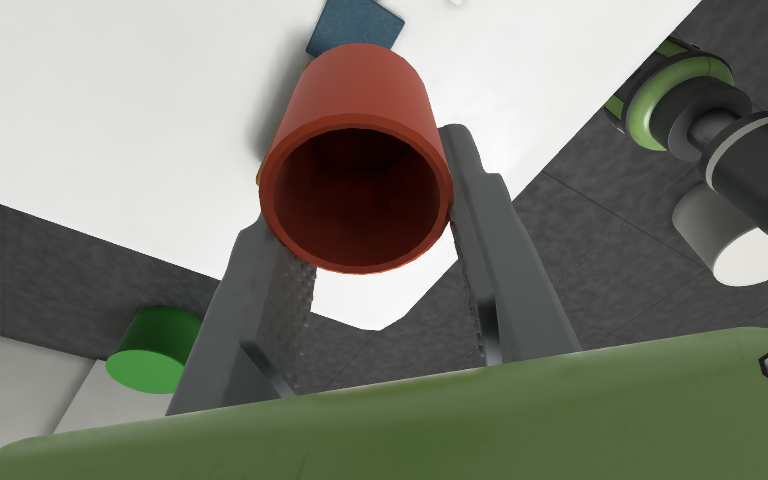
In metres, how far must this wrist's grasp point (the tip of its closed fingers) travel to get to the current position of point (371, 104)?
0.060

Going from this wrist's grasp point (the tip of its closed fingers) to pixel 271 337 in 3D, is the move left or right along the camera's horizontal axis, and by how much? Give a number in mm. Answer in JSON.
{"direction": "left", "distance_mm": 20}

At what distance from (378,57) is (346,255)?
0.176ft

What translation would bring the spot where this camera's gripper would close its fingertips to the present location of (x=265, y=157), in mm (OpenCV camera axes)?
(-101, -43, 215)

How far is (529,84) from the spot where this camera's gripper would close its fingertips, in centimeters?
27.2

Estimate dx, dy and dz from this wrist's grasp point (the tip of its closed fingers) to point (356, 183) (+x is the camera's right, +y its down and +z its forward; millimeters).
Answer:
(-6, 10, -8)

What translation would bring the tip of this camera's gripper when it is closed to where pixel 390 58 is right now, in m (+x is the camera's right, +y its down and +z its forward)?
(0.005, -0.021, -0.031)

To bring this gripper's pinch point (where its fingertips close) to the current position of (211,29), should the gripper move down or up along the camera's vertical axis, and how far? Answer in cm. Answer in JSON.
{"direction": "up", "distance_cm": 13.8}

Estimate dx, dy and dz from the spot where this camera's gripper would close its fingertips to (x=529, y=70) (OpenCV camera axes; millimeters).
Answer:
(128, -116, 206)

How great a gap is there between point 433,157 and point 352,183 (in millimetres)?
55

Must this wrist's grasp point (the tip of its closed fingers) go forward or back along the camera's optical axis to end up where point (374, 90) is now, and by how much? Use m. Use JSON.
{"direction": "back", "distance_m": 0.054}

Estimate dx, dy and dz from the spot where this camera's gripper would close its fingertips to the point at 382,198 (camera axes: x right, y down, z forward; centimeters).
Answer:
(0.3, 1.6, -1.6)

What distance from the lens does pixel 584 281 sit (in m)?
1.747

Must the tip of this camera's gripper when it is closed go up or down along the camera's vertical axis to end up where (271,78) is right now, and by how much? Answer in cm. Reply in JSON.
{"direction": "up", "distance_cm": 10.9}

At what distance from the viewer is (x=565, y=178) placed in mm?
1415

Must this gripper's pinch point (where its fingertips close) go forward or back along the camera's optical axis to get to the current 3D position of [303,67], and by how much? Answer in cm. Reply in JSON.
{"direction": "forward", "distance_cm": 20.0}

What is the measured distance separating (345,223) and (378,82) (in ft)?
0.134

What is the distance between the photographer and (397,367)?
6.980 ft

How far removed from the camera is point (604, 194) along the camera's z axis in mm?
1462

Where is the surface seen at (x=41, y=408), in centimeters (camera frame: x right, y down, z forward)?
(-149.6, 73.6, 178.5)
